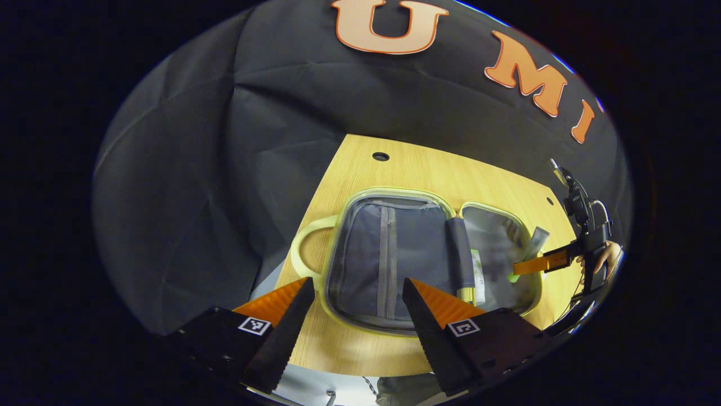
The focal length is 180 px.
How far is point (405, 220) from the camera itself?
1.107ft

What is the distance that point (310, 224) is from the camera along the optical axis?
0.325 meters

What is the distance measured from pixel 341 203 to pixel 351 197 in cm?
5.7

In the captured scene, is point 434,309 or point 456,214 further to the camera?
point 456,214

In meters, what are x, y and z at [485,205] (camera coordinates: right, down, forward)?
(0.294, 0.006, 0.352)

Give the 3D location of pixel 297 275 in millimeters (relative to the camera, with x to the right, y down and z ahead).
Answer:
(-106, 138, 267)

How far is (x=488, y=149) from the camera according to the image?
54.7 centimetres

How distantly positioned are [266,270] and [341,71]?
1.070 m

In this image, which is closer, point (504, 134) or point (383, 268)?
point (383, 268)

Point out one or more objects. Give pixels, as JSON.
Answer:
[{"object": "worktop", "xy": [428, 169]}]

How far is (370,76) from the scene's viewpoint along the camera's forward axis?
15.99 inches

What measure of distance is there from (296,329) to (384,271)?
0.641 ft

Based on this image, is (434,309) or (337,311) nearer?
(434,309)

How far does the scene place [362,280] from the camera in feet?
0.811

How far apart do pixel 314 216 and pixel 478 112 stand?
0.615 m

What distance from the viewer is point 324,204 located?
1.291 feet

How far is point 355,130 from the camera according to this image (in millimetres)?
601

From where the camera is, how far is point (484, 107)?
40.4 centimetres
